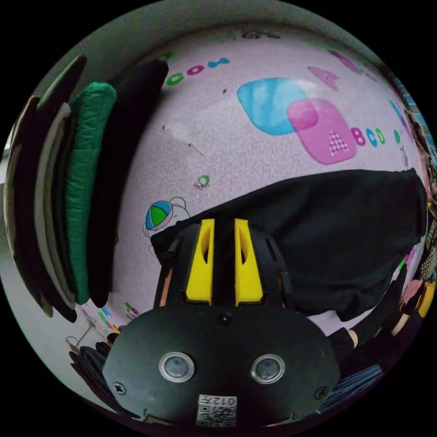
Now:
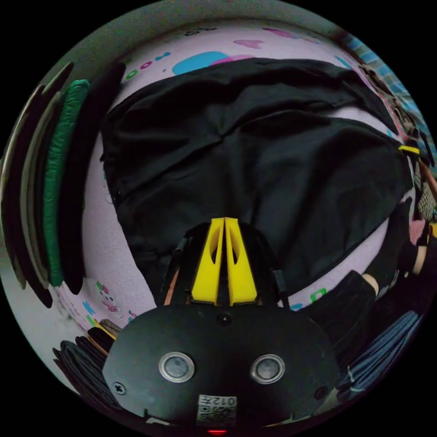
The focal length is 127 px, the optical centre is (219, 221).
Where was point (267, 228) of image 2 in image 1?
[297, 307]
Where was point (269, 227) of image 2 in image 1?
[298, 307]
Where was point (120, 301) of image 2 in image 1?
hidden
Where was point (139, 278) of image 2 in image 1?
hidden
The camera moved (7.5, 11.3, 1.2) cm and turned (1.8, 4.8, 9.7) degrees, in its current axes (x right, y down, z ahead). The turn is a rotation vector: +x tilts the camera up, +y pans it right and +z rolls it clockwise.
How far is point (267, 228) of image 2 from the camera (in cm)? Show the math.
Match in image 1: (297, 307)
Lens distortion: too large to triangulate
Depth ≈ 14.9 cm
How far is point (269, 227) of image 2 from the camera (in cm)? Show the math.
Match in image 1: (298, 307)
Lens distortion: too large to triangulate
Depth ≈ 14.9 cm
